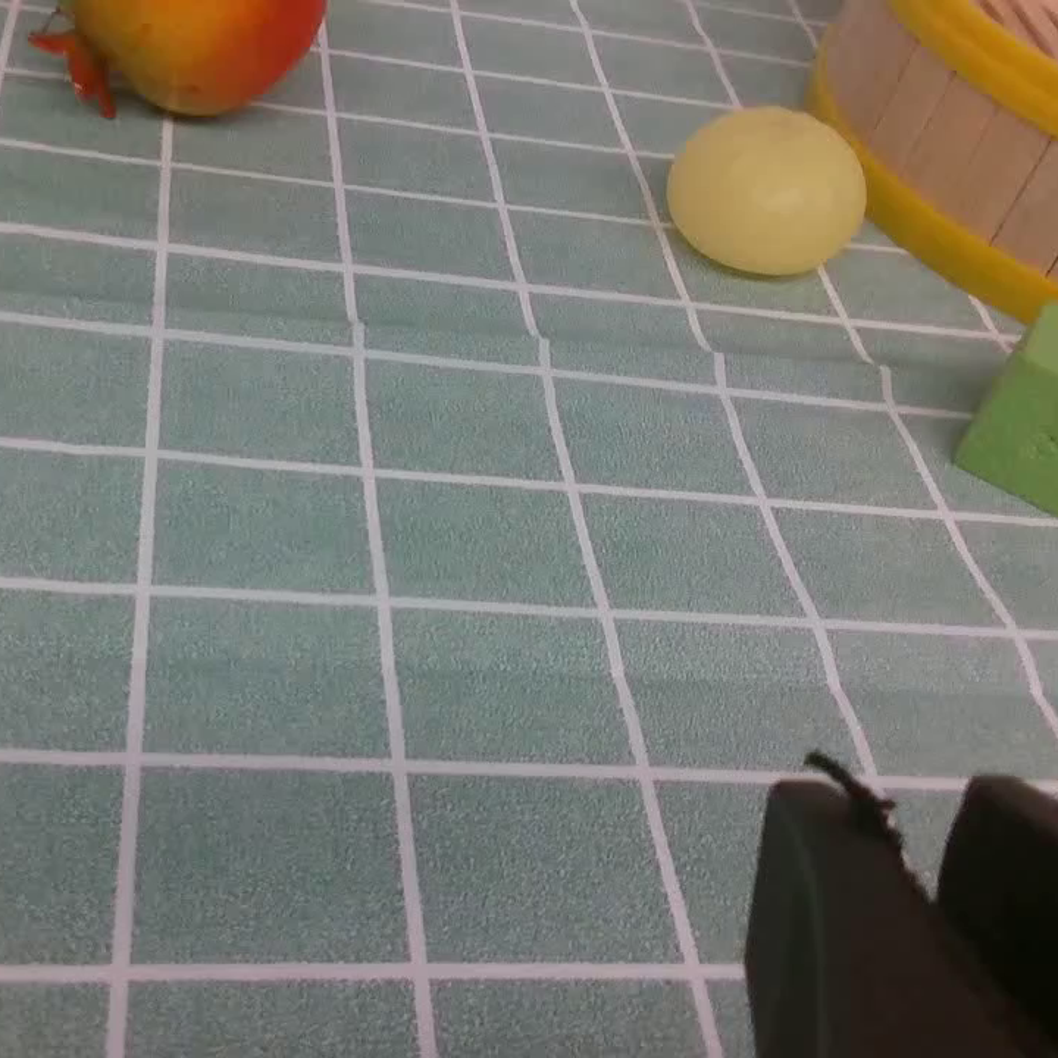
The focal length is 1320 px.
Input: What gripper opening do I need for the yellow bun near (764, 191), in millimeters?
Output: 56 millimeters
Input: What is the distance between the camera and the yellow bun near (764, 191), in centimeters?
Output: 36.8 centimeters
